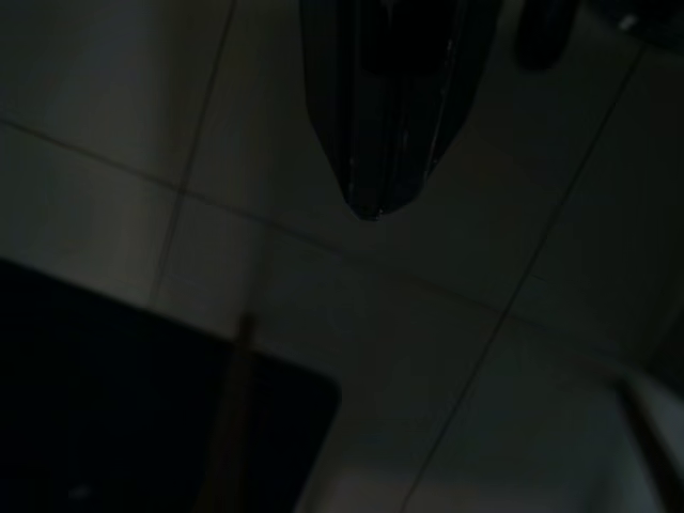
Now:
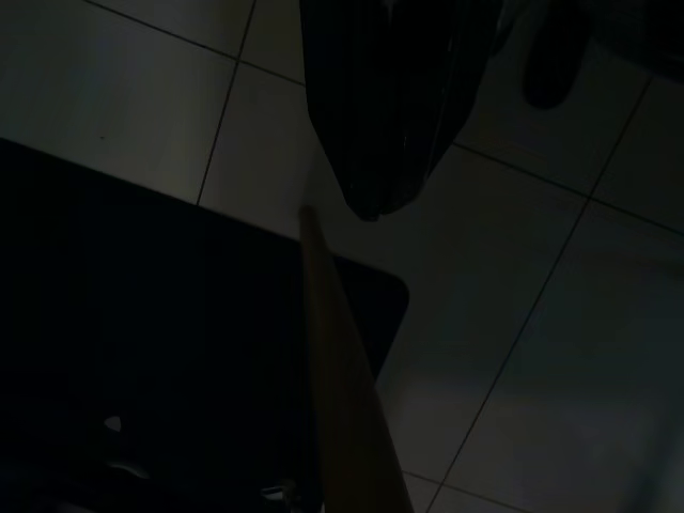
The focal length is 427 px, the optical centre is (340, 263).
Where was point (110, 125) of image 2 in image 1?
[74, 244]
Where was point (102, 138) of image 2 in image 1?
[67, 254]
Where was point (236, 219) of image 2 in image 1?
[182, 326]
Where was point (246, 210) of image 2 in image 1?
[190, 318]
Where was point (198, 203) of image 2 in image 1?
[147, 308]
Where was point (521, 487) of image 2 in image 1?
out of view
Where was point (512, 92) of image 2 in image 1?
[419, 233]
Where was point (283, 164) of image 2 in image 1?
[221, 283]
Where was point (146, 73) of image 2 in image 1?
[104, 204]
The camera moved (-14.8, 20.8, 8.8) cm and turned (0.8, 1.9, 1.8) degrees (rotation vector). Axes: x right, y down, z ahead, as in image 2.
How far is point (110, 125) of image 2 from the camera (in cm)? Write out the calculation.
In image 1: (74, 244)
Lens distortion: small
Corrected for the turn = (74, 244) rotated by (-0.8, -1.9, -1.8) degrees = (54, 258)
Shift in y = 258 − 125 = 133 px
Pixels from centre = 258 − 263 = -5 px
Depth = (focal length × move down − pixels from centre × move ahead) / shift = (427 × 20.8 − (-5) × 8.8) / 133 = (8881.6 − (-44)) / 133 = 8925.6 / 133 = 67.1 cm
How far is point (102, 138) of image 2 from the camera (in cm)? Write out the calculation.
In image 1: (67, 254)
Lens distortion: small
Corrected for the turn = (67, 254) rotated by (-0.8, -1.9, -1.8) degrees = (47, 269)
Shift in y = 269 − 138 = 131 px
Pixels from centre = 269 − 263 = 6 px
Depth = (focal length × move down − pixels from centre × move ahead) / shift = (427 × 20.8 − 6 × 8.8) / 131 = (8881.6 − 52.8) / 131 = 8828.8 / 131 = 67.4 cm
